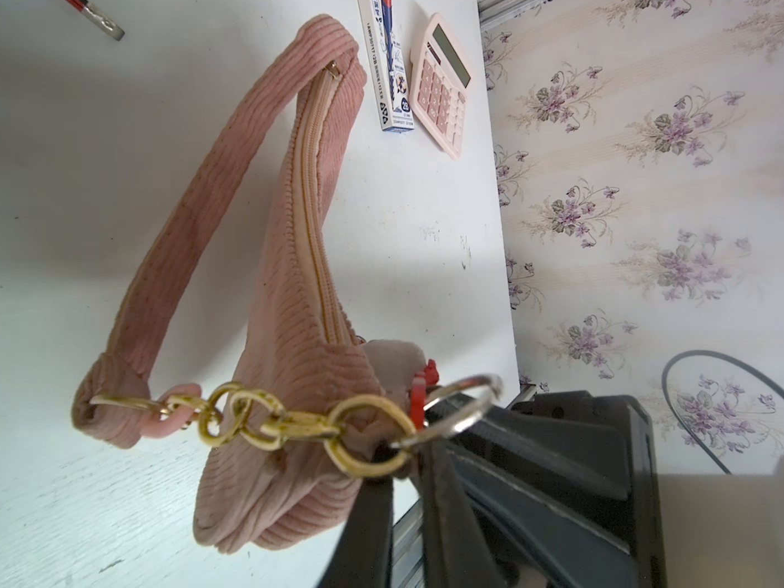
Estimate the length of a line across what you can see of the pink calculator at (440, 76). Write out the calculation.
Real size ~ 16.2 cm
Edge pixels: (437, 141), (444, 20)
Apparent size = sqrt((444 - 437)**2 + (141 - 20)**2) = 121 px
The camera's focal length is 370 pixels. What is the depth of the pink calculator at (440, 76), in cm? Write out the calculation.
Distance = focal length * real size / apparent size = 370 * 16.2 / 121 = 49.5 cm
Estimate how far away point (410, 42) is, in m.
0.499
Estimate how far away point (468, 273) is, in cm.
57.3
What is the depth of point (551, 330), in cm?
76.0
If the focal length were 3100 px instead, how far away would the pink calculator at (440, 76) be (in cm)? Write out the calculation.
Distance = focal length * real size / apparent size = 3100 * 16.2 / 121 = 415.0 cm
